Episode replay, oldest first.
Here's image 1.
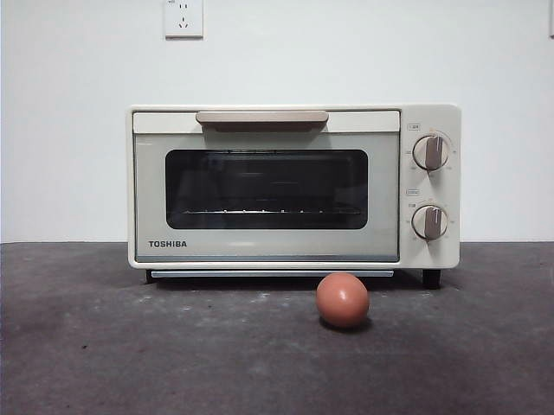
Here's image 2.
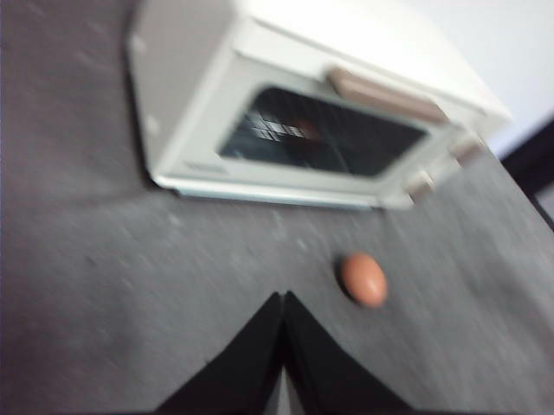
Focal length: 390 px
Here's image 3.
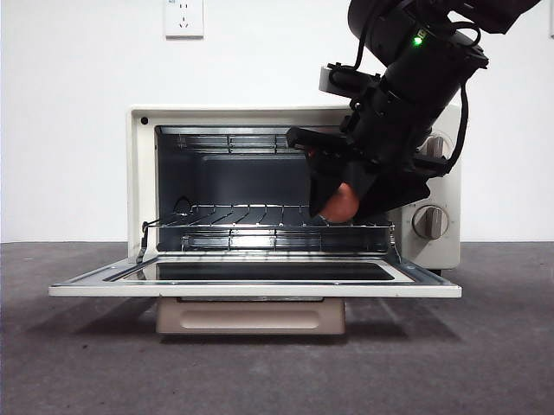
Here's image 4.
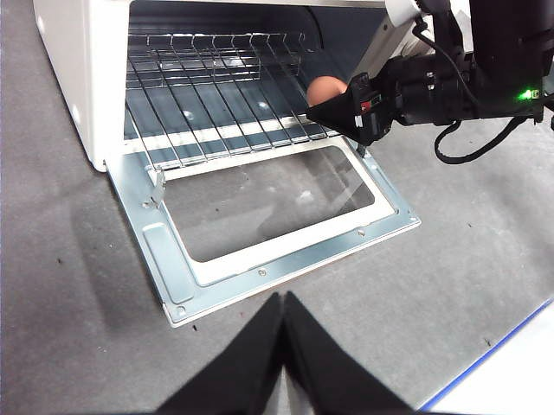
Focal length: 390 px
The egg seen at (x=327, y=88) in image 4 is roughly 42mm across.
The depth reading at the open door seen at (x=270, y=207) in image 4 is 435mm.
